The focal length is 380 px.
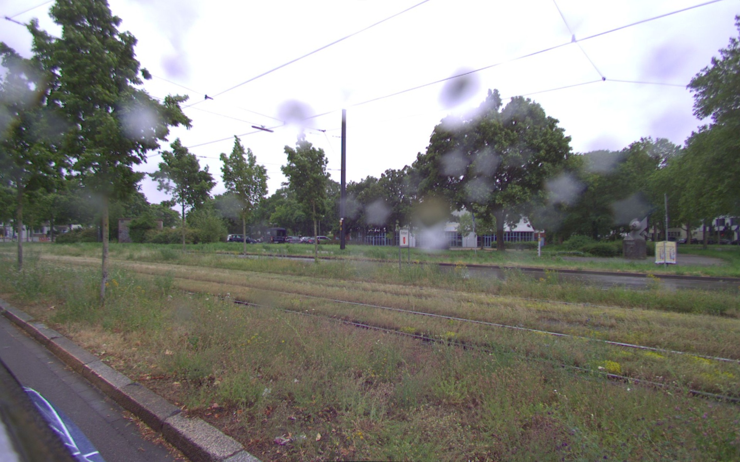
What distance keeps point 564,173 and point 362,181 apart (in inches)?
1255

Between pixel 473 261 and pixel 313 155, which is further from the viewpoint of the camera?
pixel 473 261

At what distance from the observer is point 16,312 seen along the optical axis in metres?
6.92

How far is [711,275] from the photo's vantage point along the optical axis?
42.9 ft

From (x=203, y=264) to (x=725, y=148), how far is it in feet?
114

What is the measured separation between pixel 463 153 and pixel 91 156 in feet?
82.3

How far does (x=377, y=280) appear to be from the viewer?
12798 millimetres

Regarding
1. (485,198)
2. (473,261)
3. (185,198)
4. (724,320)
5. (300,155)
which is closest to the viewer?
(724,320)

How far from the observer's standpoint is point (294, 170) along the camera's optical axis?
57.6 ft

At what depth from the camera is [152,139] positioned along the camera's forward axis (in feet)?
26.0

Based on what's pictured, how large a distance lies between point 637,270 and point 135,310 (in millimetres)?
16239

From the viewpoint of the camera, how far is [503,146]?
26.0m

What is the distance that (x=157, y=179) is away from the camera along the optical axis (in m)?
23.5

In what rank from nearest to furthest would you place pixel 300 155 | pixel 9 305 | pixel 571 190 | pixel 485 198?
1. pixel 9 305
2. pixel 300 155
3. pixel 485 198
4. pixel 571 190

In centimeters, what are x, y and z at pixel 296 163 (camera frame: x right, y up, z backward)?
(-311, 294, -1755)

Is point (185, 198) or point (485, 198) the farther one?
point (485, 198)

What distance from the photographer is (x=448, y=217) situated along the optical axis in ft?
114

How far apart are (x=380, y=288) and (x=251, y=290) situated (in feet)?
11.3

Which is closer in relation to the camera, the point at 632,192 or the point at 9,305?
the point at 9,305

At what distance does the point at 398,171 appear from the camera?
155ft

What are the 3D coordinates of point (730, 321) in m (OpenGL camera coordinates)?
(6.17, -1.50, -6.48)

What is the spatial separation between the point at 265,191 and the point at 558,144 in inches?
811

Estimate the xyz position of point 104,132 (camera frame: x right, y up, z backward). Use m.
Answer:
(-4.62, 1.69, -6.84)
